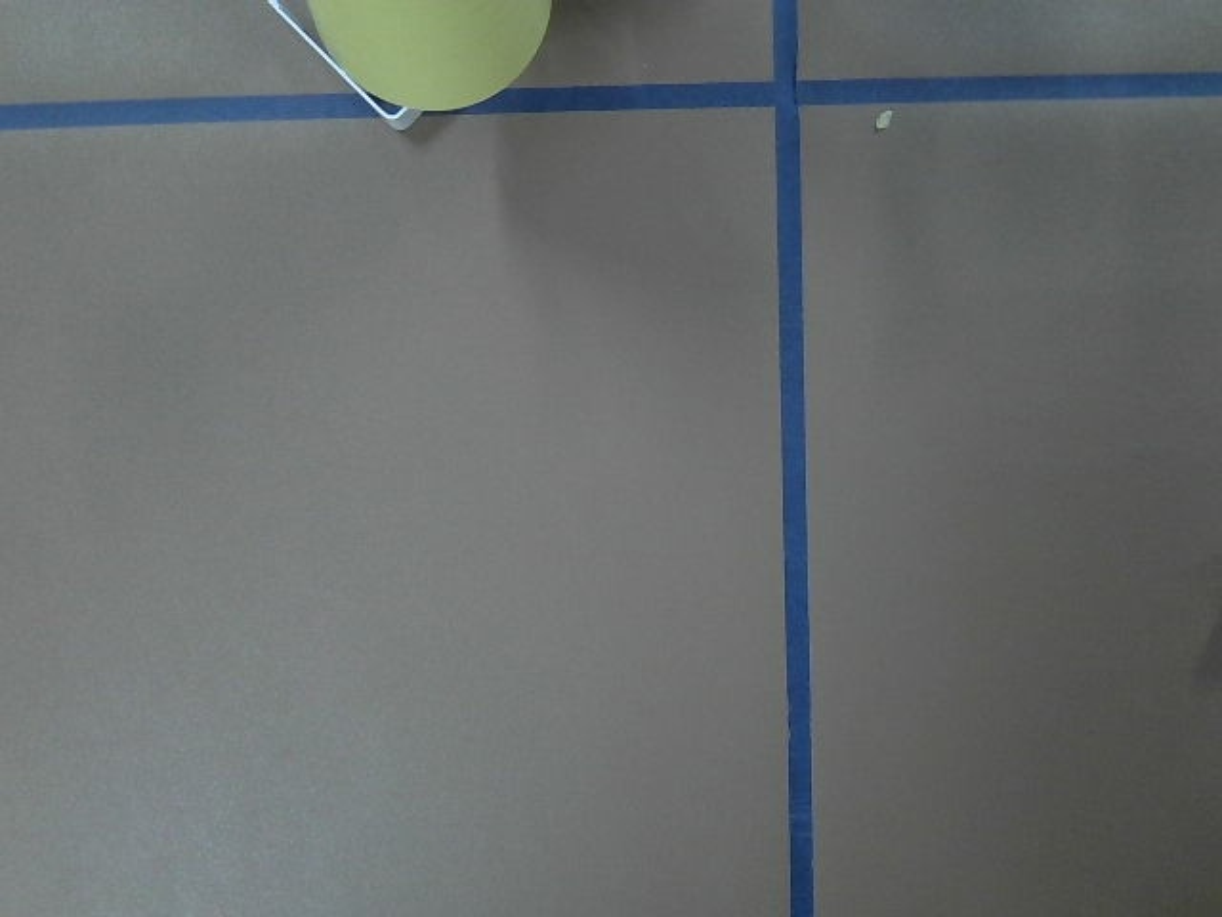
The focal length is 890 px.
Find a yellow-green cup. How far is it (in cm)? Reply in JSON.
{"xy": [430, 56], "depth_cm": 25.4}
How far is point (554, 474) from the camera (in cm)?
37.0
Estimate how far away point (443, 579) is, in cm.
37.2
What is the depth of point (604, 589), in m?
0.373
